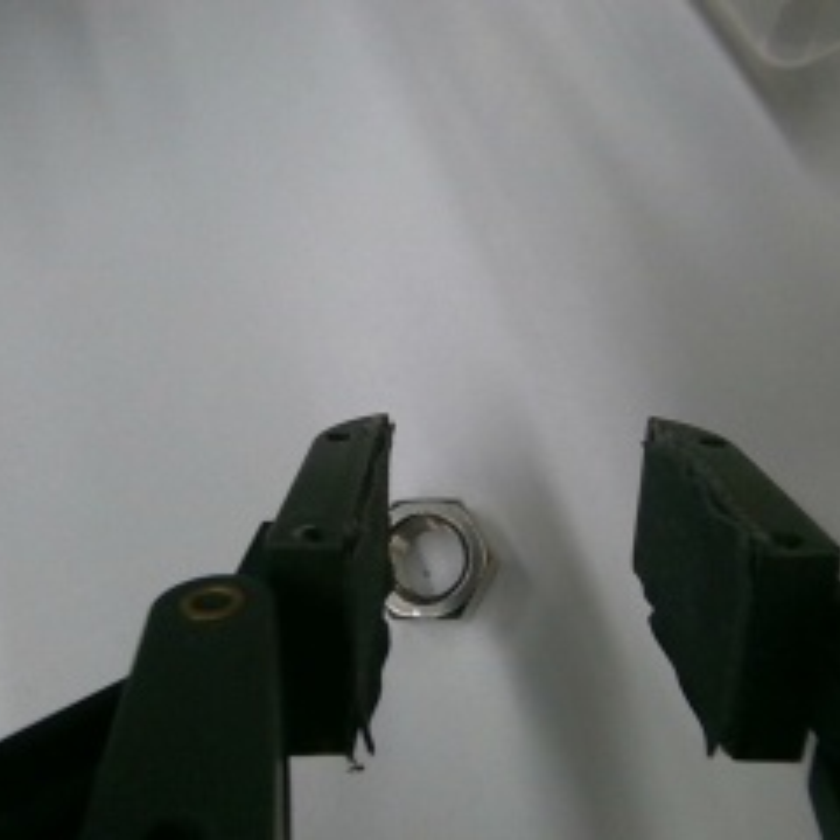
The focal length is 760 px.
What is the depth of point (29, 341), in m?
0.169
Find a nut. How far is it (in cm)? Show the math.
Pixel: (439, 603)
Edges: (441, 502), (441, 617)
Apparent size = 617 − 502 = 115 px
Actual size ≈ 2.0 cm
Depth = focal length × actual size ÷ apparent size = 760 × 2.0 ÷ 115 = 13.2 cm
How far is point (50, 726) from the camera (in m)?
0.065
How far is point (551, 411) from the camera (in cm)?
14.6
